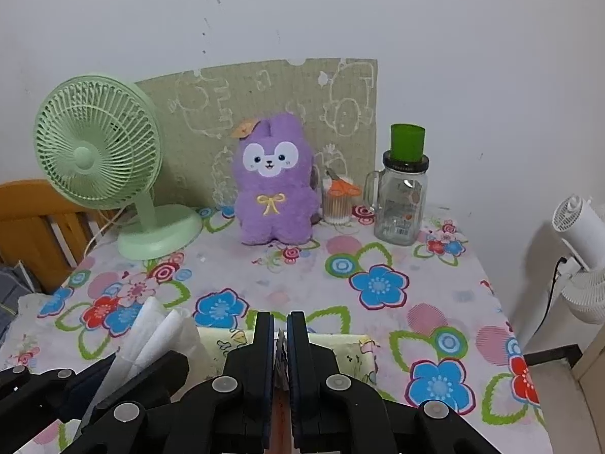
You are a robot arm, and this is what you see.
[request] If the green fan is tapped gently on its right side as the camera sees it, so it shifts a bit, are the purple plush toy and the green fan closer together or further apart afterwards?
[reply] further apart
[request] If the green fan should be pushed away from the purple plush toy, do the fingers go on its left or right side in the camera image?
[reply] right
